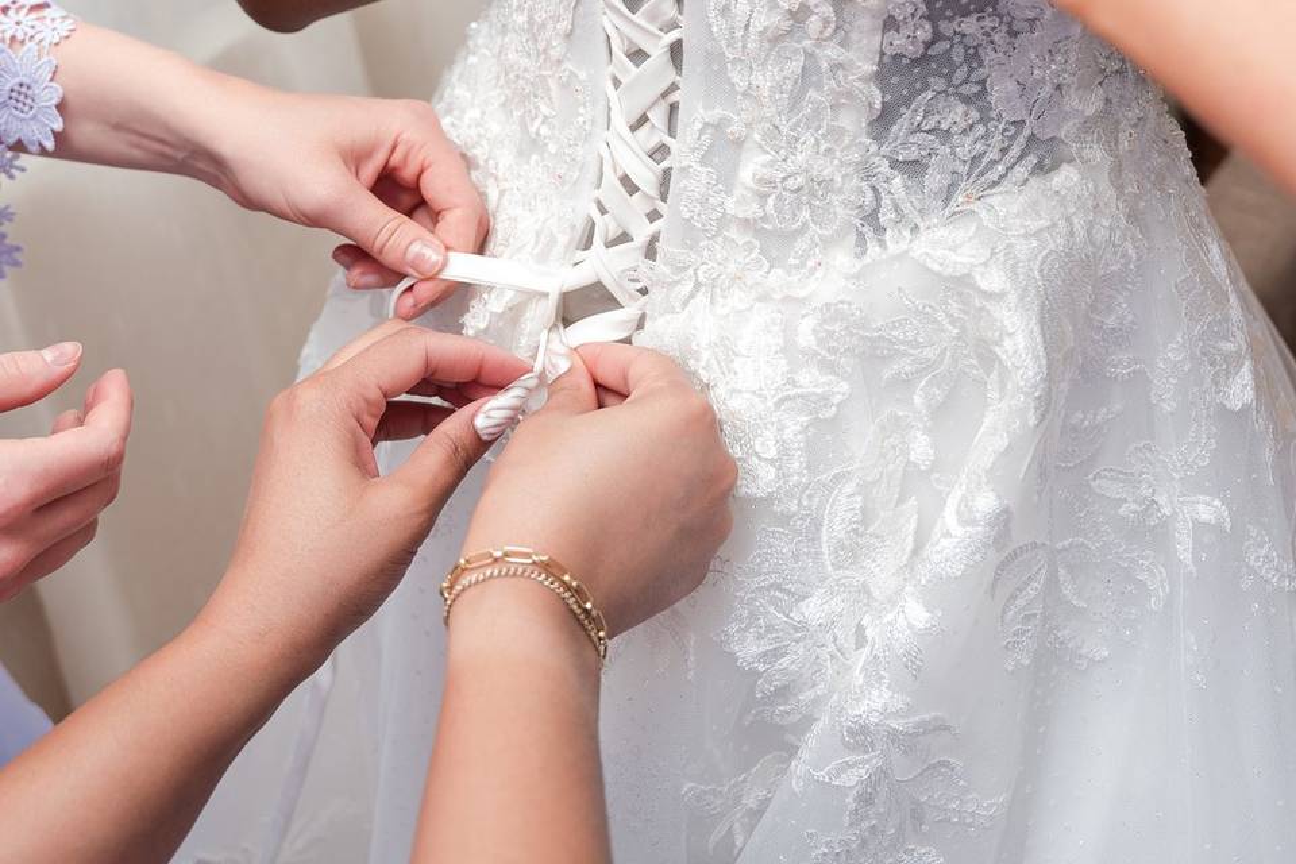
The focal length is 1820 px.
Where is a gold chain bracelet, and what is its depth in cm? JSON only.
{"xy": [535, 573], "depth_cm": 68.2}
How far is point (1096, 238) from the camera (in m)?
0.77
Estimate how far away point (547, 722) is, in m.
0.65
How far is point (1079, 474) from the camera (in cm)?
79.3
